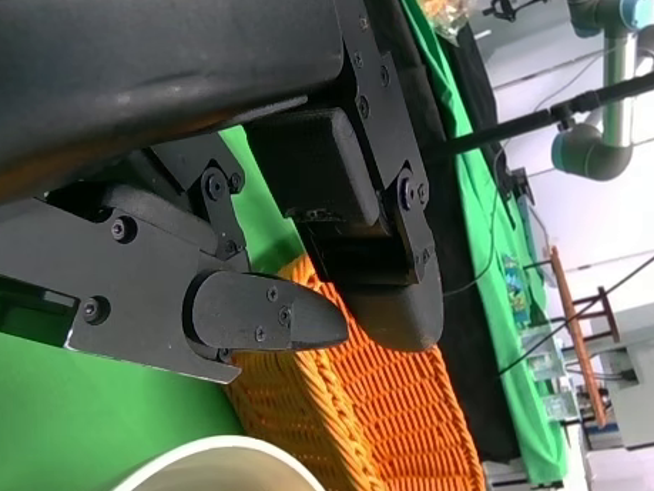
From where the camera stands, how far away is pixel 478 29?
60.24 inches

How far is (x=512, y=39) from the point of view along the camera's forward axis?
61.79 inches

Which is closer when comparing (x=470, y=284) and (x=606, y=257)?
(x=470, y=284)

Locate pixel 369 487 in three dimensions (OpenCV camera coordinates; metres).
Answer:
(0.023, 0.130, 0.300)

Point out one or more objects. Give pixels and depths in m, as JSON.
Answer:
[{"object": "basket", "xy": [391, 420], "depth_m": 0.487}]

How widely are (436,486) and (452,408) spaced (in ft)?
0.23

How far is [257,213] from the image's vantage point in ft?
1.45

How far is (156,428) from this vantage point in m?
0.29

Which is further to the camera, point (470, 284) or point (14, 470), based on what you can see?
point (470, 284)

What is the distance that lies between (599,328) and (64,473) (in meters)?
1.44

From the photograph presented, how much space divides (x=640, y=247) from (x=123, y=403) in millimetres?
2114

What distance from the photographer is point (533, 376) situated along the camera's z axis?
1019 mm

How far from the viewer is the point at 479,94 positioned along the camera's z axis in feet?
4.06

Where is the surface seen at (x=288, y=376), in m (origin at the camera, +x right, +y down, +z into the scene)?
(-0.020, 0.070, 0.301)

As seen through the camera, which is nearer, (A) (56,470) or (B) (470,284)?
(A) (56,470)

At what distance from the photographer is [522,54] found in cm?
180.9

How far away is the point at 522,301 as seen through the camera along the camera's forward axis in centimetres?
105.1

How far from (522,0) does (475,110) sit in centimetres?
39.2
